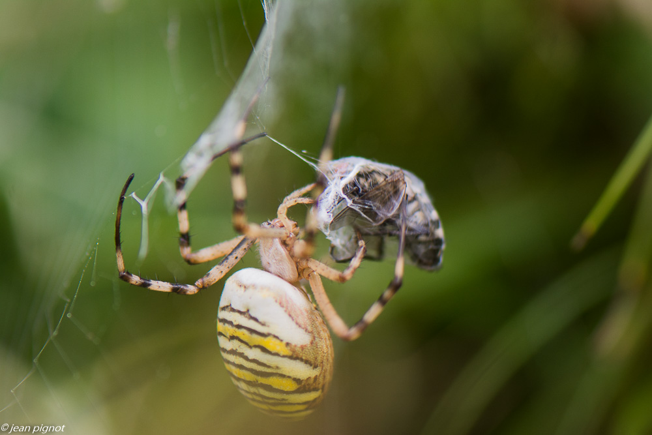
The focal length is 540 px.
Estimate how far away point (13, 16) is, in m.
0.06
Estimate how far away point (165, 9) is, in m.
0.07
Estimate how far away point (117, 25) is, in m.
0.06
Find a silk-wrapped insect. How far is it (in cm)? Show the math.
Position in the image: (377, 212)
Edge pixels: (325, 186), (443, 242)
Size in pixels = √((443 - 325)² + (242 - 186)²) = 131 px
Physical size ≈ 1.2 cm
Depth = focal length × physical size / size in pixels = 540 × 1.2 / 131 = 4.9 cm
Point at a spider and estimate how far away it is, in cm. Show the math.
Position in the image: (272, 295)
Edge pixels: (248, 107), (300, 415)
Size in pixels = √((300 - 248)² + (415 - 107)²) = 312 px
Physical size ≈ 2.7 cm
Depth = focal length × physical size / size in pixels = 540 × 2.7 / 312 = 4.7 cm
